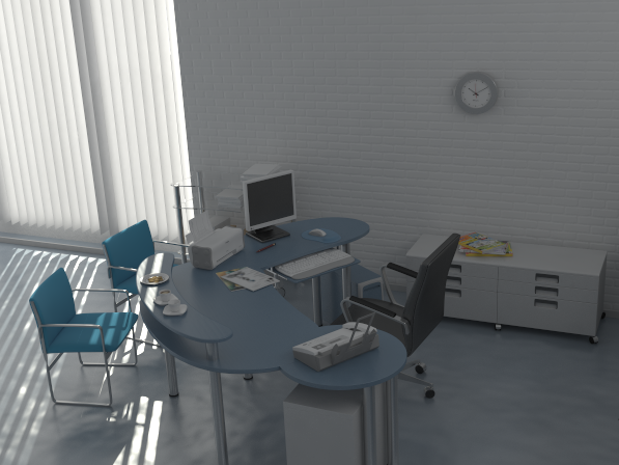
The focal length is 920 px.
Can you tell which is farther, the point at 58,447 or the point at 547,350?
the point at 547,350

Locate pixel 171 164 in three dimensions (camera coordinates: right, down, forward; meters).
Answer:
(-1.12, -0.55, 7.42)

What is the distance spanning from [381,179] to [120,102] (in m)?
2.34

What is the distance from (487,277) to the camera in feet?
20.2

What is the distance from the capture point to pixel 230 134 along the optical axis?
7079 millimetres

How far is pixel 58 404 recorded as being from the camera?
5.56 m

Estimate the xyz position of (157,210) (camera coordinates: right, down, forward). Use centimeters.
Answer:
(-128, -19, 765)

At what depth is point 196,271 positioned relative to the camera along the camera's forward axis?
18.0 ft

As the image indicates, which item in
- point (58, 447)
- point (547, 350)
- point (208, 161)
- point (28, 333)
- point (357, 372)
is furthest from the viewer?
point (208, 161)

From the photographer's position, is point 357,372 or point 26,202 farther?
point 26,202

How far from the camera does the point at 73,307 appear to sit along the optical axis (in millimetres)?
5843

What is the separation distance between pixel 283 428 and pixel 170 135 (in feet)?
9.90

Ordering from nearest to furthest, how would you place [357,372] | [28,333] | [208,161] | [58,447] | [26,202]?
1. [357,372]
2. [58,447]
3. [28,333]
4. [208,161]
5. [26,202]

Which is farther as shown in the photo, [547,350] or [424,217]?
[424,217]

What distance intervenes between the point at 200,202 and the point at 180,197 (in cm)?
64

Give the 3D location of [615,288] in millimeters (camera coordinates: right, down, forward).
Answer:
(2031, 371, 6349)

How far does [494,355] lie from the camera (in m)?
5.95

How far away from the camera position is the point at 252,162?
709 cm

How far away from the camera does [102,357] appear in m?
6.12

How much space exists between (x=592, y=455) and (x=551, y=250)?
1.72 meters

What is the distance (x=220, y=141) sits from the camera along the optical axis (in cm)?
713

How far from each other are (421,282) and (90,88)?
387 cm

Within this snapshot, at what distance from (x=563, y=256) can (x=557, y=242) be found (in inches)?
9.6
